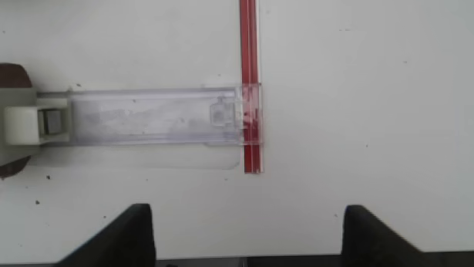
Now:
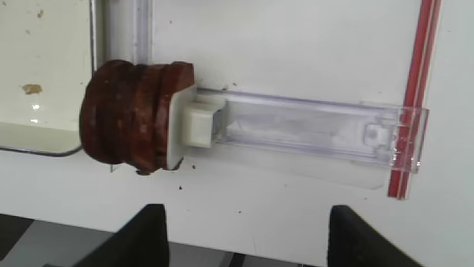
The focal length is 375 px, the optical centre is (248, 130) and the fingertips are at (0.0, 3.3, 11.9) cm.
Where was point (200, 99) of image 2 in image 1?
[40, 102]
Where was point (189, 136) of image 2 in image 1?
[13, 135]
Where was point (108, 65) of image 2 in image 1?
out of view
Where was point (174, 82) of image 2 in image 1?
out of view
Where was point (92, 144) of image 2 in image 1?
out of view
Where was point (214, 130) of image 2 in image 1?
[51, 128]
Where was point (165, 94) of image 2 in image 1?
out of view
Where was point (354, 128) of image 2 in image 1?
[201, 111]
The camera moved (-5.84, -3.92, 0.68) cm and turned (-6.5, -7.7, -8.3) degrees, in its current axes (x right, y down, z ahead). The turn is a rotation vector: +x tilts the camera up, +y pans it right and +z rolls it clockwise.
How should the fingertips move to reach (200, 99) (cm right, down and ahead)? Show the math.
Match in image 1: (40, 102)
Lens distortion: small
With the camera's turn undone = (40, 102) rotated by (6.5, 7.7, 8.3) degrees = (107, 37)
Parallax in x = 107 - 200 = -93 px
Pixels from centre = 107 - 248 = -141 px
Depth = (focal length * move right - pixels from centre * move ahead) / parallax = (375 * (-5.84) - (-141) * 0.68) / (-93) = (-2190 - (-95.88)) / (-93) = -2094.12 / (-93) = 22.5 cm
Right of the camera = (x - centre x) * depth / focal length = (200 - 248) * 22.5 / 375 = -2.9 cm
Down from the camera = (y - centre y) * depth / focal length = (99 - 130) * 22.5 / 375 = -1.9 cm
From the fingertips = (right, down, depth) - fingertips = (-2.9, -1.9, 22.5) - (0.0, 3.3, 11.9) = (-2.9, -5.2, 10.6) cm
Would the fingertips close on that exact spot? no
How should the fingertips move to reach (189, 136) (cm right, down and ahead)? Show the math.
Match in image 1: (13, 135)
Lens distortion: small
With the camera's turn undone = (13, 135) rotated by (6.5, 7.7, 8.3) degrees = (81, 65)
Parallax in x = 81 - 189 = -108 px
Pixels from centre = 81 - 248 = -167 px
Depth = (focal length * move right - pixels from centre * move ahead) / parallax = (375 * (-5.84) - (-167) * 0.68) / (-108) = (-2190 - (-113.56)) / (-108) = -2076.44 / (-108) = 19.2 cm
Right of the camera = (x - centre x) * depth / focal length = (189 - 248) * 19.2 / 375 = -3.0 cm
Down from the camera = (y - centre y) * depth / focal length = (136 - 130) * 19.2 / 375 = 0.3 cm
From the fingertips = (right, down, depth) - fingertips = (-3.0, 0.3, 19.2) - (0.0, 3.3, 11.9) = (-3.0, -3.0, 7.3) cm
Would the fingertips close on that exact spot? no
